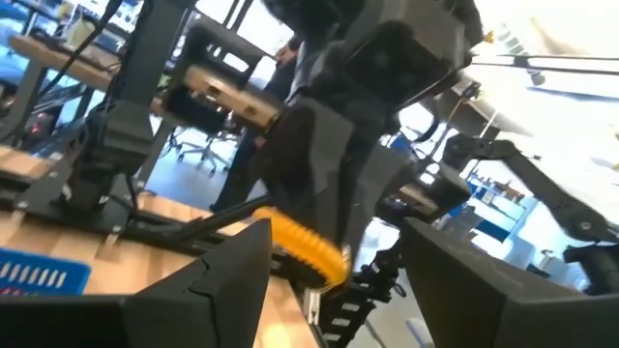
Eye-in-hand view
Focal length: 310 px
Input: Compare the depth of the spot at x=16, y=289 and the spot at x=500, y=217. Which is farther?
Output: Looks like the spot at x=500, y=217.
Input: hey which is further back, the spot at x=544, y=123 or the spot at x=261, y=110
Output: The spot at x=544, y=123 lies farther out.
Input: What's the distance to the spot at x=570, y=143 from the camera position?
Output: It's about 3736 mm away.
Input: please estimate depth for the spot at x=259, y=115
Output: 163 mm, roughly.
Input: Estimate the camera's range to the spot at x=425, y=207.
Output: Roughly 206 mm.
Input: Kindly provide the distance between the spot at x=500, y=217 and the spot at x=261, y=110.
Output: Just about 4765 mm.
